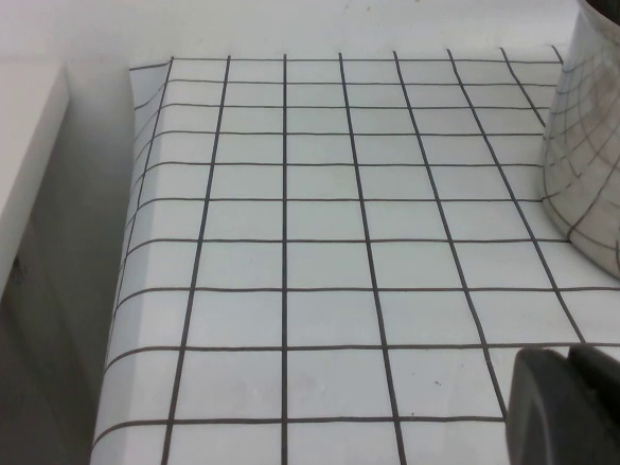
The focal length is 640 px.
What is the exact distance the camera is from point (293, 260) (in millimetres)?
369

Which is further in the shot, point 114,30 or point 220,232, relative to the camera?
point 114,30

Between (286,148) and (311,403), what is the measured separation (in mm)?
220

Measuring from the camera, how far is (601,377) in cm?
9.7

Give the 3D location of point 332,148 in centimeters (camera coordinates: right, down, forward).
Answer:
(1.6, -6.1, 46.6)

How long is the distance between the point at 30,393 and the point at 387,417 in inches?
19.37

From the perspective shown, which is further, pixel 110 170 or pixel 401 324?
pixel 110 170

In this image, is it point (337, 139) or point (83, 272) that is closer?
point (337, 139)

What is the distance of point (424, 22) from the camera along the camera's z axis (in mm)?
584

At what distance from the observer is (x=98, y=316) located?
2.420ft

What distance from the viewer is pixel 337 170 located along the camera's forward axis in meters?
0.445

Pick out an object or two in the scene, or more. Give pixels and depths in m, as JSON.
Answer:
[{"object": "white ledge", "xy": [7, 182], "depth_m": 0.427}]

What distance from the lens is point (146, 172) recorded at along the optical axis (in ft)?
1.463

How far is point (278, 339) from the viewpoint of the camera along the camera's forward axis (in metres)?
0.321

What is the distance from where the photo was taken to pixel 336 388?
30.0 cm

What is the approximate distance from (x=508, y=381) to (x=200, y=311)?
0.512 ft

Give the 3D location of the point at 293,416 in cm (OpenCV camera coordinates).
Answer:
(-0.8, 8.3, 28.8)

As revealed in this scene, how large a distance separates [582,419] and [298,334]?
9.63 inches
